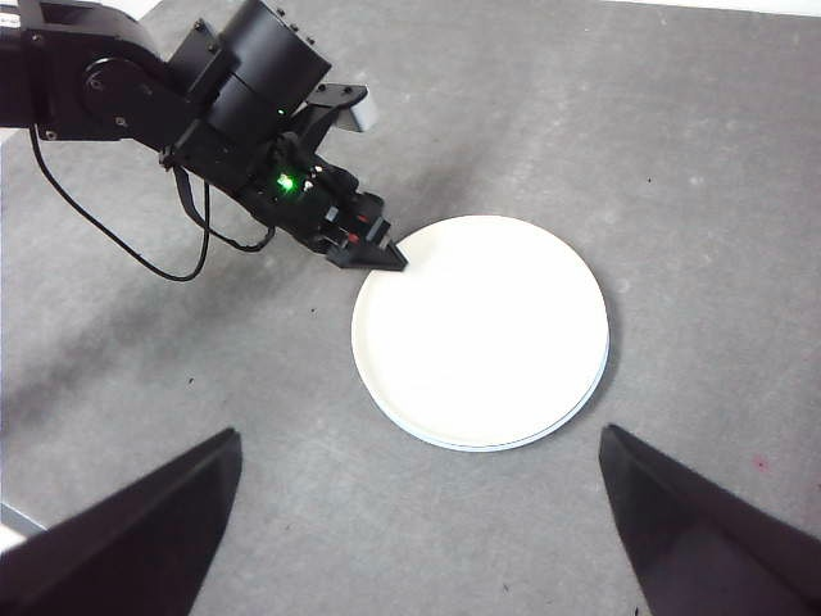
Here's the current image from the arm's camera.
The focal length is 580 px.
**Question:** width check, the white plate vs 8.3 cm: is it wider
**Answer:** yes

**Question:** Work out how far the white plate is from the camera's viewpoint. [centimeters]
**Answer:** 48.0 cm

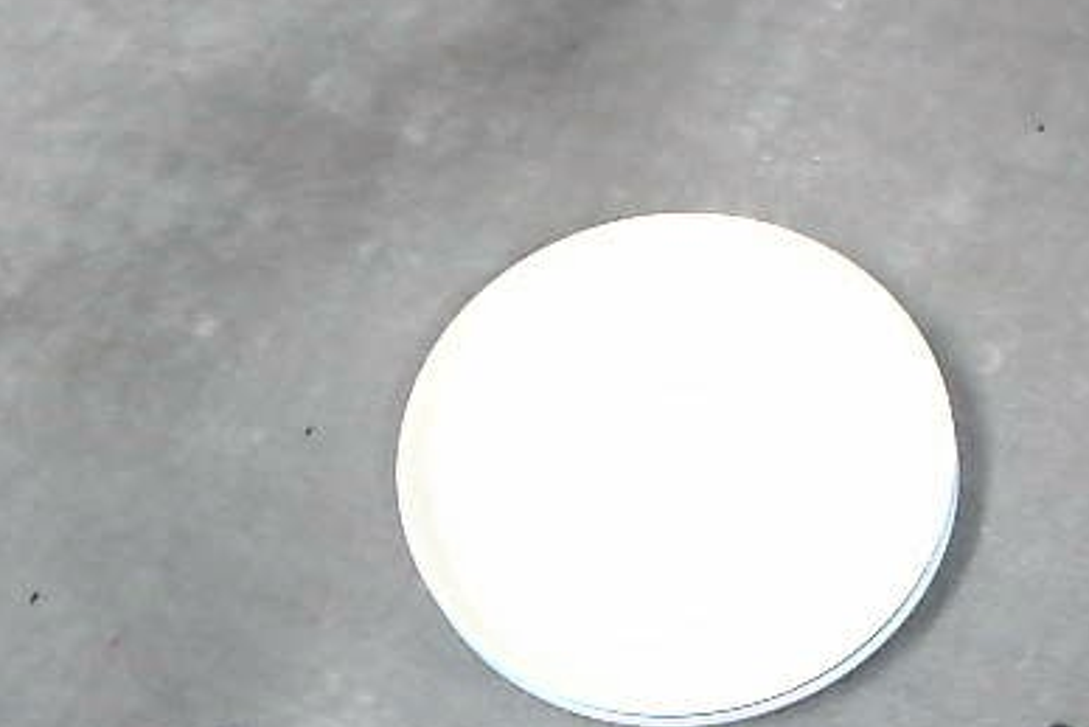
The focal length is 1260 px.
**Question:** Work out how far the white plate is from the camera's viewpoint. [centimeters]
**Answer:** 48.4 cm

